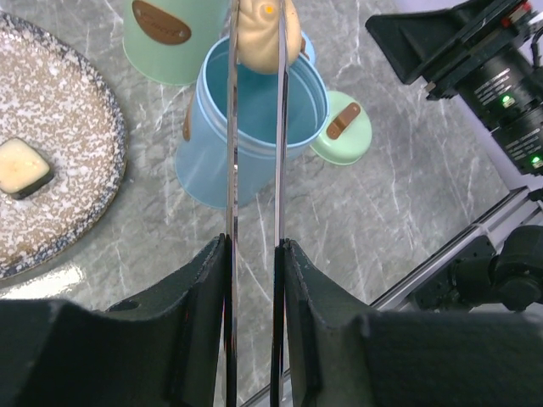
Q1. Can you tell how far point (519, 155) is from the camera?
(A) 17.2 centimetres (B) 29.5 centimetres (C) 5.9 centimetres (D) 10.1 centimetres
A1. (B)

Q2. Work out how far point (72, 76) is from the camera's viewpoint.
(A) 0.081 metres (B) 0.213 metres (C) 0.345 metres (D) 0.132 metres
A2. (C)

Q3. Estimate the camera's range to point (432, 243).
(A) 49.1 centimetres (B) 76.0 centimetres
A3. (A)

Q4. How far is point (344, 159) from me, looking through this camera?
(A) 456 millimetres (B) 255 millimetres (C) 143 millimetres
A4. (A)

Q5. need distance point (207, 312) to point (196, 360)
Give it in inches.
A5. 0.5 inches

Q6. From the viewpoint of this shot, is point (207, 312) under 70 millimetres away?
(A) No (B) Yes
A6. (A)

